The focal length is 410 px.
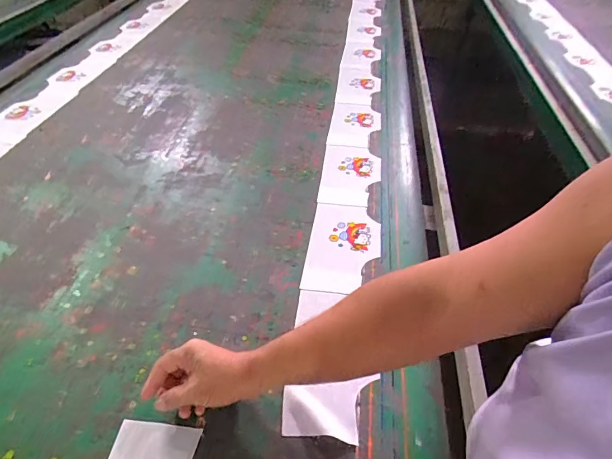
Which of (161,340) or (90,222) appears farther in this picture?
(90,222)

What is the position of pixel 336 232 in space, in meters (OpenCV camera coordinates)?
(0.061, 0.005, 0.808)

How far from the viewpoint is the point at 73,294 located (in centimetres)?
68.5

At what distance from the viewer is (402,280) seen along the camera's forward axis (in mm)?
461

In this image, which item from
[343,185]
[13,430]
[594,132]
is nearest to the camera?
[13,430]

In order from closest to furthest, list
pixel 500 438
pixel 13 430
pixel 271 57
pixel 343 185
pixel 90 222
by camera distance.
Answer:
1. pixel 500 438
2. pixel 13 430
3. pixel 90 222
4. pixel 343 185
5. pixel 271 57

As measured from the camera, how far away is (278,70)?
135.9 centimetres

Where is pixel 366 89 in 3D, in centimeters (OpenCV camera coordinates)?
(18.4, -42.5, 124.5)

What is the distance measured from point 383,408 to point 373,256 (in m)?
0.281

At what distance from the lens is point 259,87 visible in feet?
4.044

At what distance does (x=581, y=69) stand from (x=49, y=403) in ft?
5.459

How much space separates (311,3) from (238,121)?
106.5 centimetres

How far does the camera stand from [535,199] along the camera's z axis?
118.8 centimetres

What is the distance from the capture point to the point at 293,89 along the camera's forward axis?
1.244 metres

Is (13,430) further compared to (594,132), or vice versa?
(594,132)

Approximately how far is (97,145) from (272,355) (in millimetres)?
786

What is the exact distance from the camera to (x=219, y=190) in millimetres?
896

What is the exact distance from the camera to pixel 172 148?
1.004m

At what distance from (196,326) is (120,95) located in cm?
85.3

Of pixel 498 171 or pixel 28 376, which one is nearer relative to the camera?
pixel 28 376

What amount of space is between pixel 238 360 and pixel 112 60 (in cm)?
125.9

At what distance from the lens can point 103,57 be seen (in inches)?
53.90

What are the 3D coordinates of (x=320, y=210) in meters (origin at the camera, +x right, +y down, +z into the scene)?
(0.031, -0.040, 0.852)
